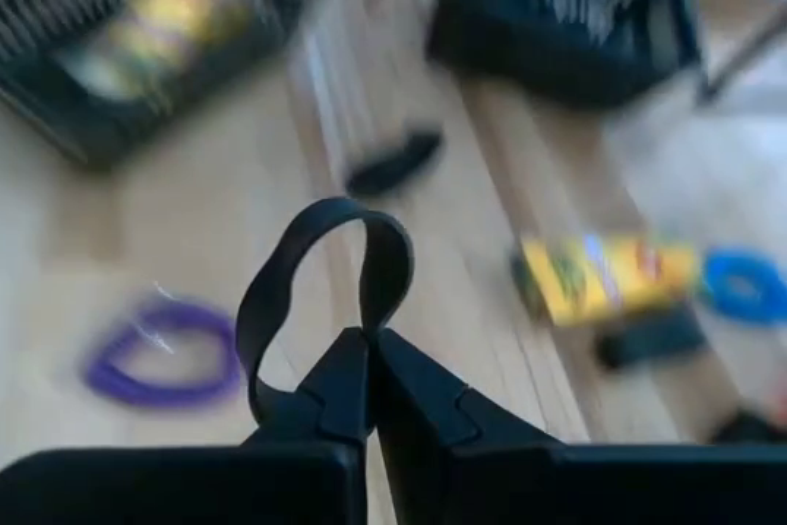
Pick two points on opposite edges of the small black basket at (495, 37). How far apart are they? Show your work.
True span ≈ 14.6 cm
Edge pixels: (429, 54), (699, 54)
Span in the image = 699 − 429 = 270 px
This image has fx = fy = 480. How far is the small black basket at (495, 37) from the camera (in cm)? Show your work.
Distance from the camera = focal length × true span / span in the image = 480 × 14.6 / 270 = 26.0 cm
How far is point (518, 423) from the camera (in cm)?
6.4
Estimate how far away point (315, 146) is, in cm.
24.0
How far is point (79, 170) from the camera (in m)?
0.21
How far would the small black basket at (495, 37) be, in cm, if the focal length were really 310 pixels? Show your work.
Distance from the camera = focal length × true span / span in the image = 310 × 14.6 / 270 = 16.8 cm
